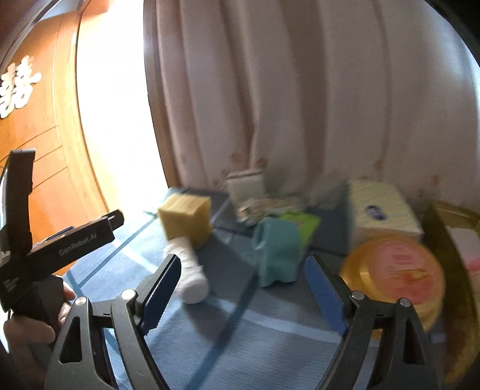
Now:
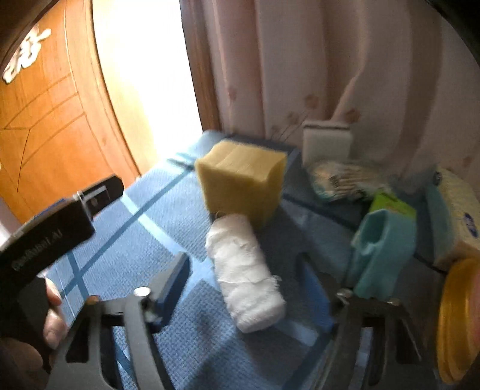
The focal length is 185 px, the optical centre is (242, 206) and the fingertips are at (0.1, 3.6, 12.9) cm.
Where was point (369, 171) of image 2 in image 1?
[280, 200]
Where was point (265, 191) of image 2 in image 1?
[195, 221]
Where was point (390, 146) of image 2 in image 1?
[299, 177]
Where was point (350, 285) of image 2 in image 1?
[257, 272]
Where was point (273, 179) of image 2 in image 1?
[200, 213]
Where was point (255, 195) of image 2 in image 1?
[189, 223]
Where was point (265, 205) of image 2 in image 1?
[199, 231]
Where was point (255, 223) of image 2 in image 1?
[194, 243]
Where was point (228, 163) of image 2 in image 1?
[174, 206]
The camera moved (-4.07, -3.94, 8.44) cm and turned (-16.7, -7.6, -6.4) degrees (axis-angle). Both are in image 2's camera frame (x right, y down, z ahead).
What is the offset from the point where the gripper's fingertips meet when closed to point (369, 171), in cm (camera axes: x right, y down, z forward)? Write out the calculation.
In image 1: (280, 200)
Lens distortion: too large to triangulate
Depth by eye ≈ 16.2 cm
Right of the camera ≈ 13.6 cm
Down from the camera ≈ -3.7 cm
From the fingertips = (right, down, depth) - fingertips = (13.6, -3.7, 16.2) - (0.1, 3.6, 12.9) = (13.5, -7.3, 3.3) cm
Between the fingers? no
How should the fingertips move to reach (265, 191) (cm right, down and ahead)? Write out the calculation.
In image 1: (195, 221)
Lens distortion: small
Without the rotation = (195, 221) rotated by (16.7, 7.6, 6.4) degrees = (221, 163)
Shift in x = 221 - 265 = -44 px
Pixels from centre = 221 - 242 = -21 px
Depth = (focal length × move right - pixels from centre × move ahead) / shift = (185 × (-4.07) - (-21) × 8.44) / (-44) = (-752.95 - (-177.24)) / (-44) = -575.71 / (-44) = 13.1 cm
Right of the camera = (x - centre x) × depth / focal length = (265 - 242) × 13.1 / 185 = 1.6 cm
Down from the camera = (y - centre y) × depth / focal length = (191 - 206) × 13.1 / 185 = -1.1 cm
From the fingertips = (right, down, depth) - fingertips = (1.6, -1.1, 13.1) - (0.1, 3.6, 12.9) = (1.5, -4.7, 0.2) cm
Between the fingers? no
